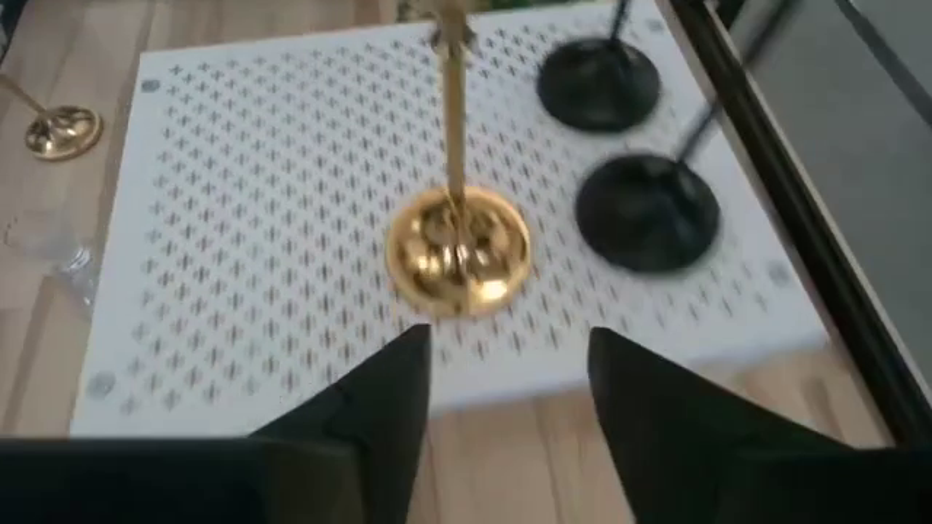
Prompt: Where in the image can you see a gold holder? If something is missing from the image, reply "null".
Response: (459, 253)

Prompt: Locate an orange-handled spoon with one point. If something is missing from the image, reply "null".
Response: null

